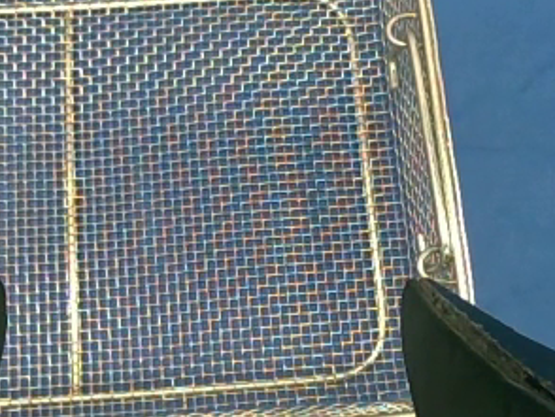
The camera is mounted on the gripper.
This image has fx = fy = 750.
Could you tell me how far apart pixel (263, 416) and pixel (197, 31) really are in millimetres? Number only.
204
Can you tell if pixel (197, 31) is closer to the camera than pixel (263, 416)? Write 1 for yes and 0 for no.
0
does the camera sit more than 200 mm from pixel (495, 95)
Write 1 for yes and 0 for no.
1
